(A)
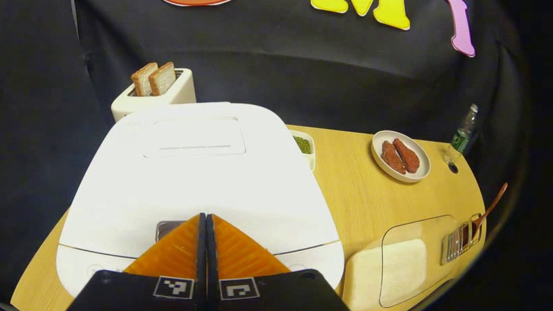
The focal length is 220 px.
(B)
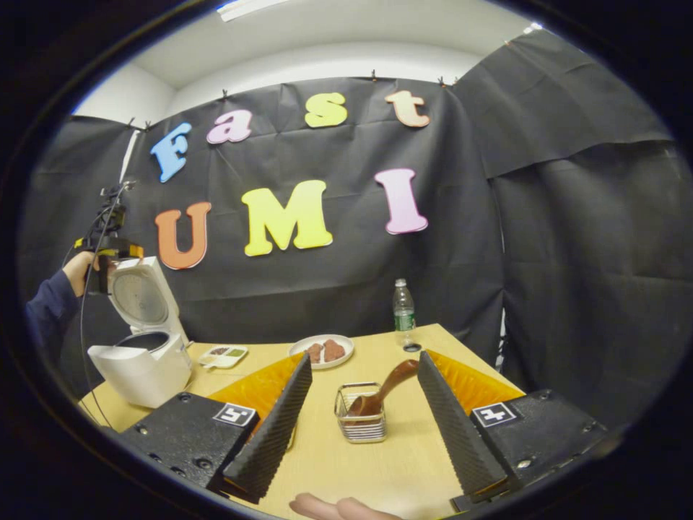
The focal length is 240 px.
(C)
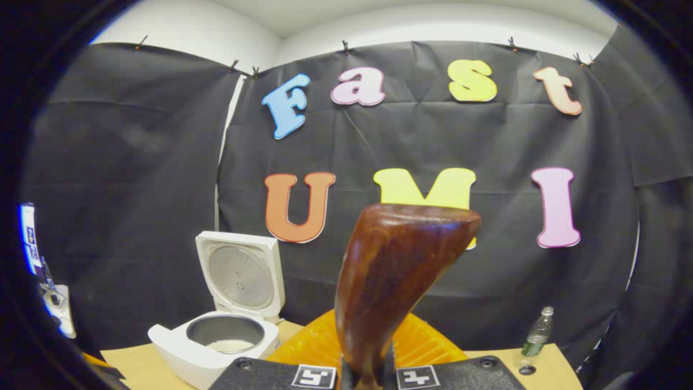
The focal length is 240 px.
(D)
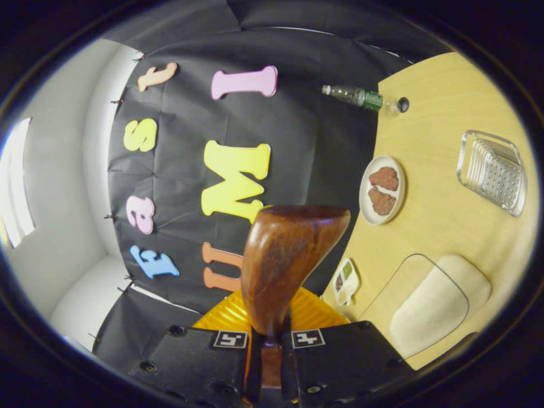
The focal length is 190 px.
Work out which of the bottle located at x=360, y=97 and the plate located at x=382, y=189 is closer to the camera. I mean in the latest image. bottle
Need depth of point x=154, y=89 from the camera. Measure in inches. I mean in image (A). 12.5
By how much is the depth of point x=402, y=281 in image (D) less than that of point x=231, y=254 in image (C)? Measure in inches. 6.9
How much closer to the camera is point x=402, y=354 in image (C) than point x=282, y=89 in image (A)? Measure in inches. 20.0
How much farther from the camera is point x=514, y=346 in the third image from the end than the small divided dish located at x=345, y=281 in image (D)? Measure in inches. 7.4
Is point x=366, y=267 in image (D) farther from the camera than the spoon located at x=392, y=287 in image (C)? yes
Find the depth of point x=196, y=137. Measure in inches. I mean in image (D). 27.5
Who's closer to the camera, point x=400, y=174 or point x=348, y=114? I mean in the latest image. point x=400, y=174
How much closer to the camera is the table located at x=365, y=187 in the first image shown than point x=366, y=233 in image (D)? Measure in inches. 5.2
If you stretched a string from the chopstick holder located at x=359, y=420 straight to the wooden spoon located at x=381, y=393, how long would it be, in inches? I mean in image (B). 2.7
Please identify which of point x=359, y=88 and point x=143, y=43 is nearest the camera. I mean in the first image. point x=143, y=43
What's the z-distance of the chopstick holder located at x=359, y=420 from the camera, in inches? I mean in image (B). 10.8
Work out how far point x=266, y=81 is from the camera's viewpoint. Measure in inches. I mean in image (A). 22.1
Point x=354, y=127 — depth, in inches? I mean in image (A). 27.3
